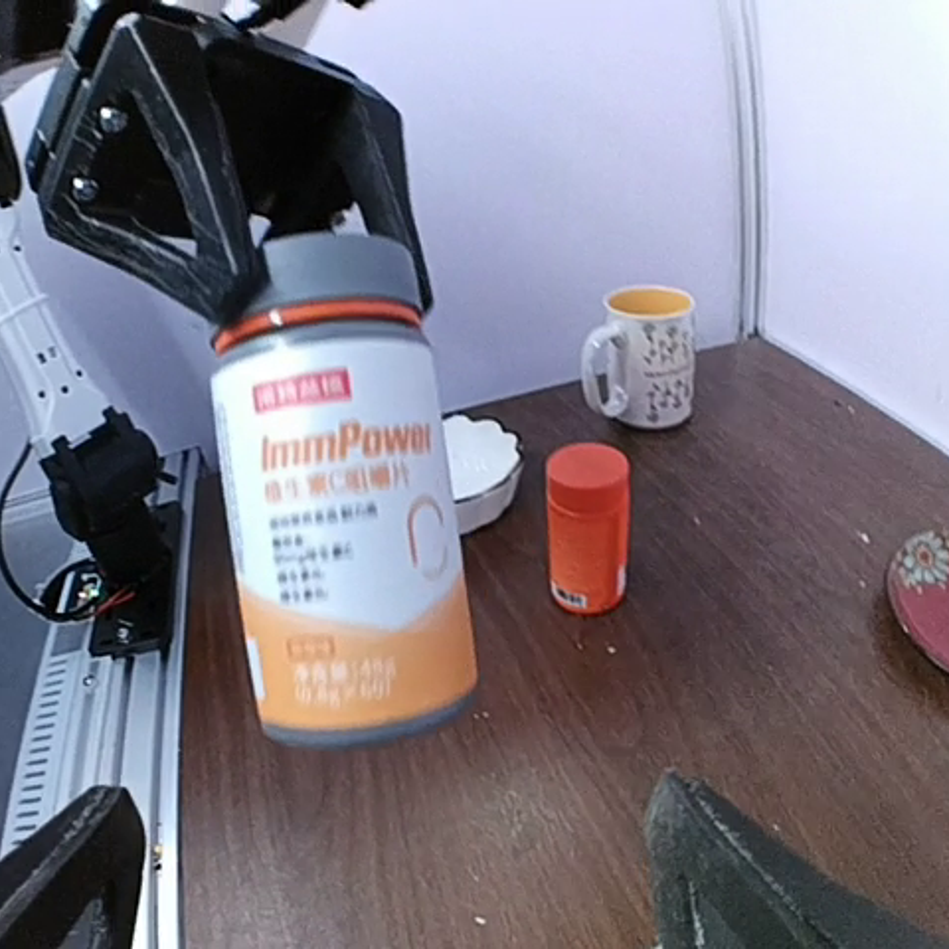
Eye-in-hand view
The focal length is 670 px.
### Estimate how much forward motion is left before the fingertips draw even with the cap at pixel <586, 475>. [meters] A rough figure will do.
about 0.30 m

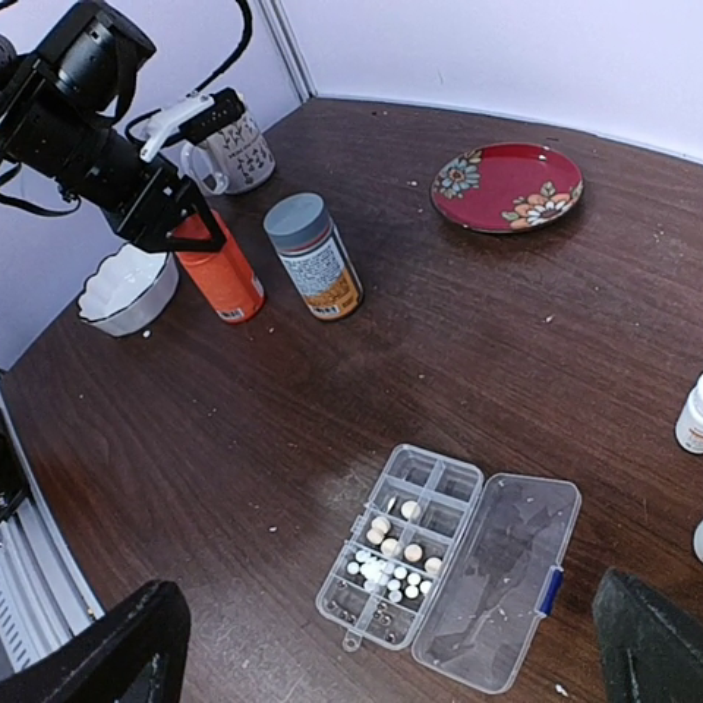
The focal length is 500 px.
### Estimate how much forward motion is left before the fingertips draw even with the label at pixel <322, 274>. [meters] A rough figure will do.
about 0.33 m

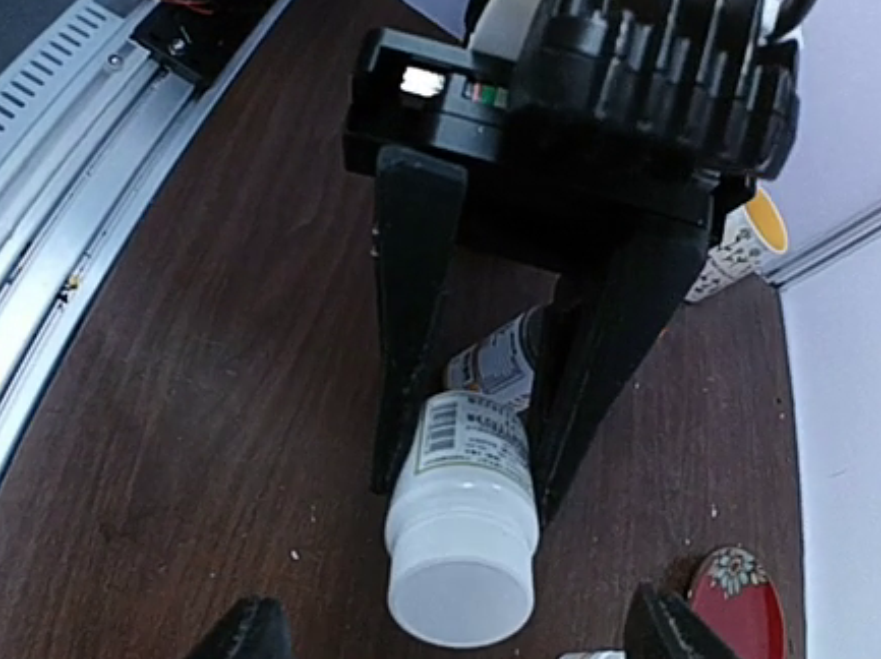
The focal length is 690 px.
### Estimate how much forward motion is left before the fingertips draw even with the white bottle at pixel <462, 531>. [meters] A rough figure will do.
about 0.03 m

